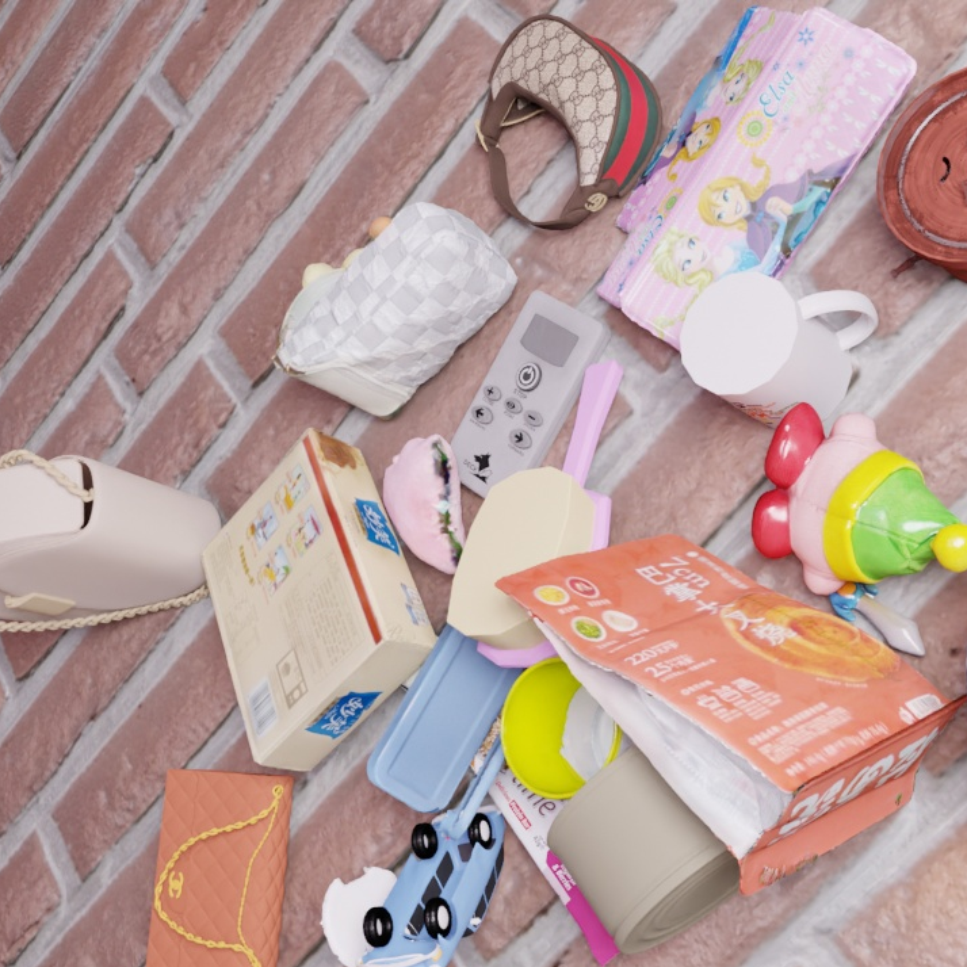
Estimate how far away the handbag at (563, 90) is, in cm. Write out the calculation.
Edge pixels: (558, 16), (558, 230)
Physical size ≈ 15.7 cm
Size in pixels = 230 - 16 = 214 px
Focal length ≈ 1240 px
Depth = focal length · physical size / size in pixels = 1240 · 15.7 / 214 = 91.0 cm
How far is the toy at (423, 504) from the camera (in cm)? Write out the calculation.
Edge pixels: (432, 435), (444, 574)
Physical size ≈ 10.2 cm
Size in pixels = √((444 - 432)² + (574 - 435)²) = 140 px
Depth = focal length · physical size / size in pixels = 1240 · 10.2 / 140 = 90.3 cm
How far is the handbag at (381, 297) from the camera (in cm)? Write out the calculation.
Edge pixels: (471, 220), (309, 385)
Physical size ≈ 17.3 cm
Size in pixels = √((471 - 309)² + (385 - 220)²) = 231 px
Depth = focal length · physical size / size in pixels = 1240 · 17.3 / 231 = 92.9 cm
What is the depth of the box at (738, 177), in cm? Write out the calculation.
Edge pixels: (850, 21), (651, 334)
Physical size ≈ 24.5 cm
Size in pixels = √((850 - 651)² + (334 - 21)²) = 371 px
Depth = focal length · physical size / size in pixels = 1240 · 24.5 / 371 = 81.9 cm
